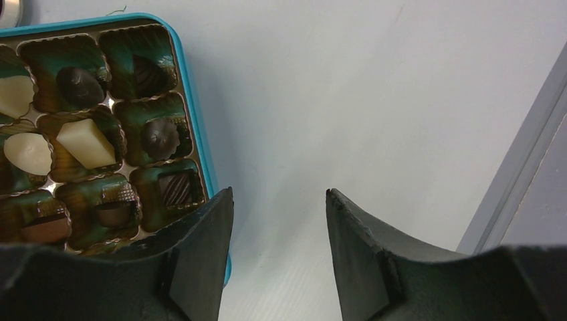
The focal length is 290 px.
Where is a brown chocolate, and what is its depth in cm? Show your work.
Location: (46, 230)
Edges: (22, 234), (68, 225)
Apparent span = √((68 - 22)² + (234 - 225)²) = 47 px
True span ≈ 2.9 cm
Depth = focal length · true span / apparent span = 290 · 2.9 / 47 = 17.9 cm
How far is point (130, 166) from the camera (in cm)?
18.0
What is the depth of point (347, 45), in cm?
25.7
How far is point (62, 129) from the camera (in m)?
0.172
